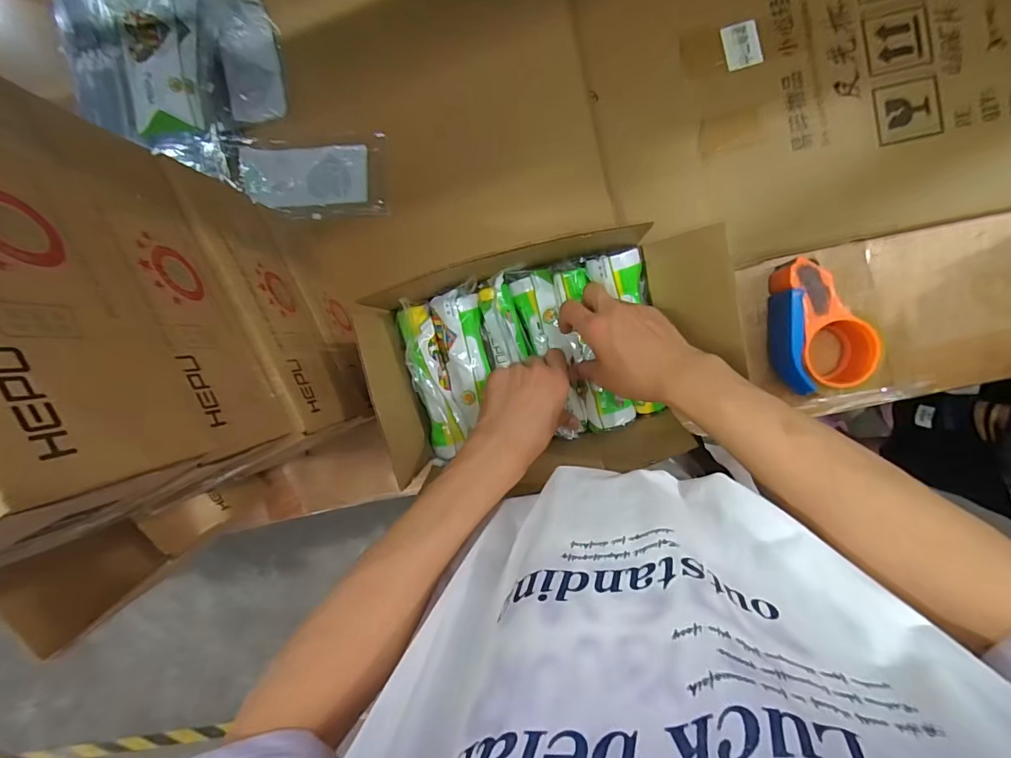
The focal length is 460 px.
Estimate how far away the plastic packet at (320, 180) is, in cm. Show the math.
Edges: (238, 180), (383, 174)
True span ≈ 19.4 cm
Span in pixels = √((383 − 238)² + (180 − 174)²) = 145 px
Distance from the camera = focal length × true span ÷ span in pixels = 460 × 19.4 ÷ 145 = 61.5 cm
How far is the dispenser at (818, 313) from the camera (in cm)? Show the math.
Edges: (805, 256), (805, 395)
True span ≈ 16.3 cm
Span in pixels = 395 − 256 = 139 px
Distance from the camera = focal length × true span ÷ span in pixels = 460 × 16.3 ÷ 139 = 53.9 cm
